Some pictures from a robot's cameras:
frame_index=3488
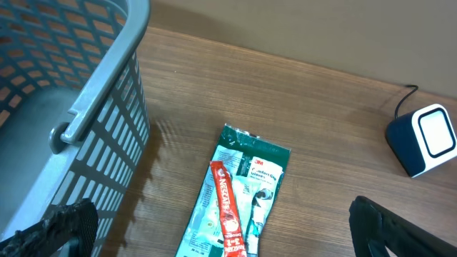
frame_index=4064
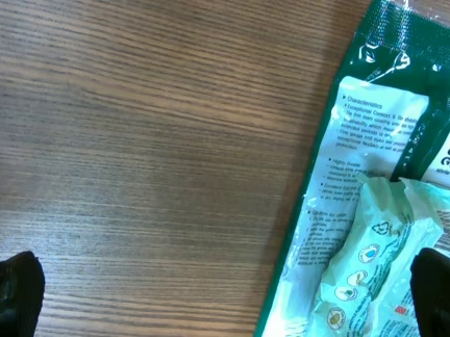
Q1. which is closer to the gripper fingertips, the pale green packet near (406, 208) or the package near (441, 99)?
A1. pale green packet

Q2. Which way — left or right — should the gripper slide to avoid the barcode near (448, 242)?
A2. left

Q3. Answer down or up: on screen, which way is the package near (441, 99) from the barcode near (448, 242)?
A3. up

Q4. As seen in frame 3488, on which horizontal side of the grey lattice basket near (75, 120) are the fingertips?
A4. right

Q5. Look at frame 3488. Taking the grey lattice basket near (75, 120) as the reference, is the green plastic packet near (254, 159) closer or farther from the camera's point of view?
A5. farther

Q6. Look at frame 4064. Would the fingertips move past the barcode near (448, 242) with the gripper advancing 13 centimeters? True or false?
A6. true

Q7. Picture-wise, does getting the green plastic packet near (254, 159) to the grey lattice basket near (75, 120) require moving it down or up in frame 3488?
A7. up

